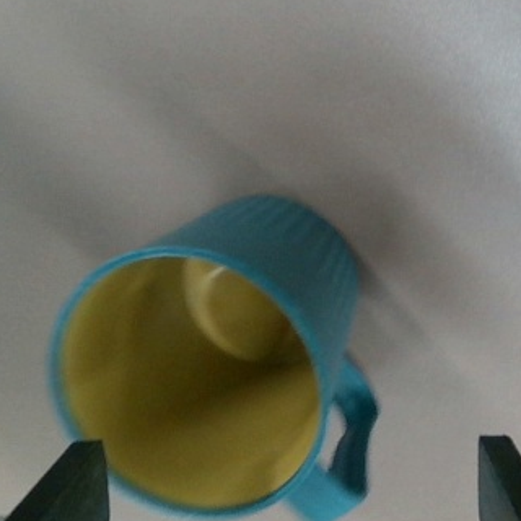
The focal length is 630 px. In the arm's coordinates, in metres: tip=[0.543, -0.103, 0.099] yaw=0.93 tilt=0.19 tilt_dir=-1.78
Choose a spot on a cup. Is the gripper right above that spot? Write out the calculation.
Cup: at (201, 380)
Going straight down, the gripper lands at: (304, 421)
Error right in the image: about -0.052 m
Error up in the image: about -0.016 m (measured in the arm's xy plane; from this camera angle, the point appears above the landing spot)
Image right, in the arm's axes = (cos(yaw), sin(yaw)) = (cos(0.93), sin(0.93)) = (0.598, 0.802)
Image up, in the arm's axes = (-sin(yaw), cos(yaw)) = (-0.802, 0.598)
Move = error right * image right + error up * image up = -0.052 * (0.598, 0.802) + (-0.016) * (-0.802, 0.598) = (-0.018, -0.051) m
Goal = tip + move = (0.543, -0.103) + (-0.018, -0.051) = (0.525, -0.154) m
Distance to move = sqrt((-0.018)^2 + (-0.051)^2) = 0.054 m
Lined up (within 0.02 m)? 0.054 >= 0.02, so no
